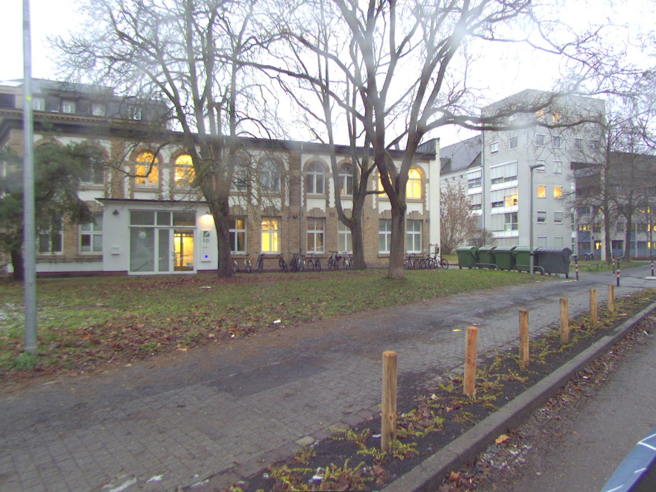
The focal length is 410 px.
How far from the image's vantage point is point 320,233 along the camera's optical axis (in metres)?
26.2

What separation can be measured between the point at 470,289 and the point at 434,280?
3.47 meters

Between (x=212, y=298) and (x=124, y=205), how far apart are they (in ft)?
43.3

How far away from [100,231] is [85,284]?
28.6 feet

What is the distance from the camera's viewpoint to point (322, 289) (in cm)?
1165

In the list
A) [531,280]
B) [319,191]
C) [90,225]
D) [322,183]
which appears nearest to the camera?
[531,280]

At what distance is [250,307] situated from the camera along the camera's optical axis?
28.5ft

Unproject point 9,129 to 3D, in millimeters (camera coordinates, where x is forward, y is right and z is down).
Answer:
(21203, -16722, -5875)

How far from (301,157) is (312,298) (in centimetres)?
1658

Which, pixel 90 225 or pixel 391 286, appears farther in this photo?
pixel 90 225

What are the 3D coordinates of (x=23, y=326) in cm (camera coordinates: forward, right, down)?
(681, -510, 129)

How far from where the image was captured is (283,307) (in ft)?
28.5

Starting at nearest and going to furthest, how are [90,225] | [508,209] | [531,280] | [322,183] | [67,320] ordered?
[67,320] → [531,280] → [90,225] → [322,183] → [508,209]

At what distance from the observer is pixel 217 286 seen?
1333cm

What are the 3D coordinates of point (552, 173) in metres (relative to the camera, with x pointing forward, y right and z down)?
(50.27, 27.61, -8.61)

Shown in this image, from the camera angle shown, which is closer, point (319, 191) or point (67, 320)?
point (67, 320)

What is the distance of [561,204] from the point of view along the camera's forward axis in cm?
5056

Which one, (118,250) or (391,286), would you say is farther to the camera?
(118,250)

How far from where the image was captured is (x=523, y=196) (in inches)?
1982

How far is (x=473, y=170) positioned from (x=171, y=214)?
47303mm

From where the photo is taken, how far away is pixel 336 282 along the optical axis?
13318mm

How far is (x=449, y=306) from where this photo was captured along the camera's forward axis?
894cm

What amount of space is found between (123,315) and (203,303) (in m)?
1.72
